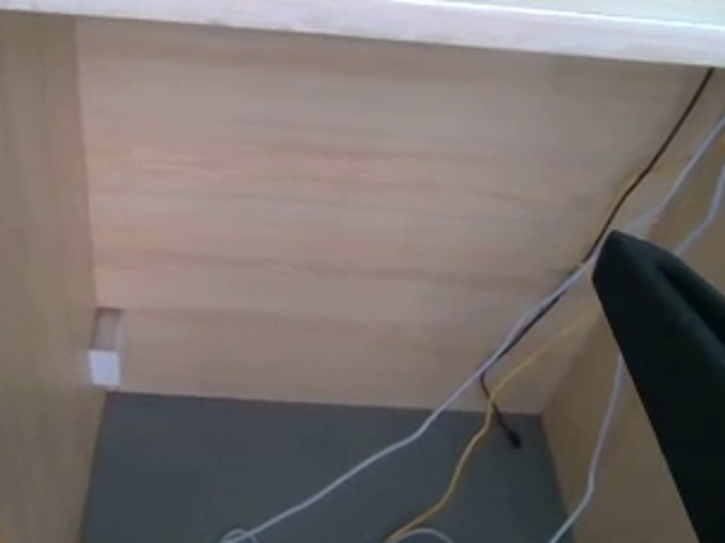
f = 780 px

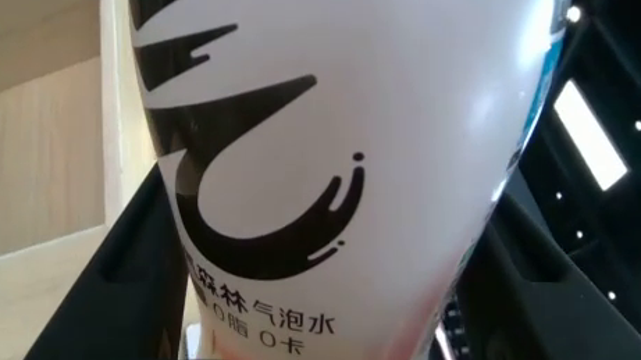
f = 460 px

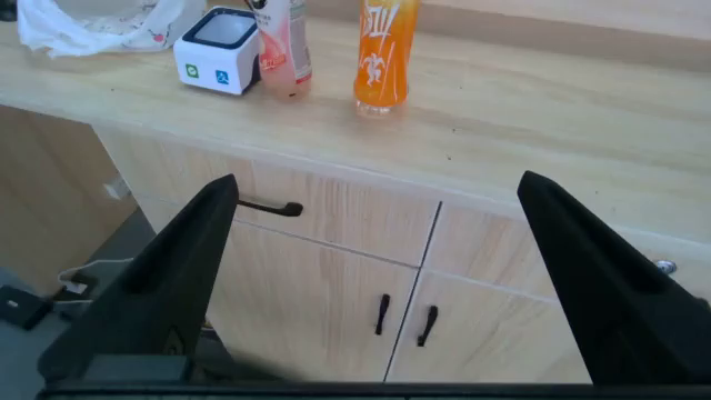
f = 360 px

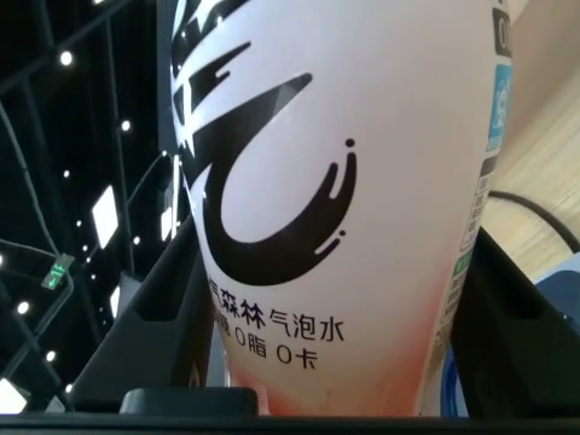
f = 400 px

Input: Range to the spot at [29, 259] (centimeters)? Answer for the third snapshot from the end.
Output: Approximately 38.2 cm.
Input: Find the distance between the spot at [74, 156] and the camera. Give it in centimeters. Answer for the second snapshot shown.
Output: The camera is 112.8 cm from the spot at [74, 156].
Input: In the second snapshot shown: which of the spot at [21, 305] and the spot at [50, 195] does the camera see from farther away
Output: The spot at [50, 195] lies farther out.
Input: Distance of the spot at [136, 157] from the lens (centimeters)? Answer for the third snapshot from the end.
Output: The depth is 45.1 cm.
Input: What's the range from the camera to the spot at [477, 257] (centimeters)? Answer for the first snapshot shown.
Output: Approximately 116.0 cm.
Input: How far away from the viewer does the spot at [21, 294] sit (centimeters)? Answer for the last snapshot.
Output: Maybe 391.9 cm.
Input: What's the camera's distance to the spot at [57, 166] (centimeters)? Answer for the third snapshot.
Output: The spot at [57, 166] sits about 122.4 cm away.
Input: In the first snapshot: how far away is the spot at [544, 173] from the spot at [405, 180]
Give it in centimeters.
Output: About 17.3 cm.
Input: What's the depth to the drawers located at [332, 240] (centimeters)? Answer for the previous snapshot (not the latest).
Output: The drawers located at [332, 240] sits about 48.4 cm away.
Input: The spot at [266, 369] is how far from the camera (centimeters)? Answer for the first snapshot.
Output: Its depth is about 130.6 cm.
